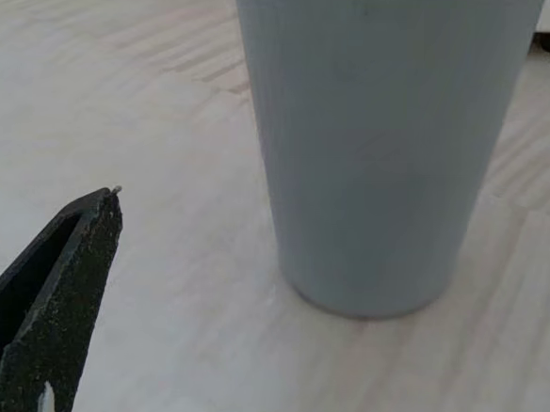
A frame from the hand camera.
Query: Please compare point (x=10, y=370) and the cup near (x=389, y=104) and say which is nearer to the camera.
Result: Point (x=10, y=370)
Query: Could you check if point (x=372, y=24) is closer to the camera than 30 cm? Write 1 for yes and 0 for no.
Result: 1
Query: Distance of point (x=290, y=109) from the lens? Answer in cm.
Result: 15.8 cm
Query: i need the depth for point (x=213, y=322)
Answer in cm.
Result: 20.9 cm
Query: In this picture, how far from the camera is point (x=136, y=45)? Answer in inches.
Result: 14.8 in
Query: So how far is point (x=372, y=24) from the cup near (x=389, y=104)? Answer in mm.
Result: 22 mm
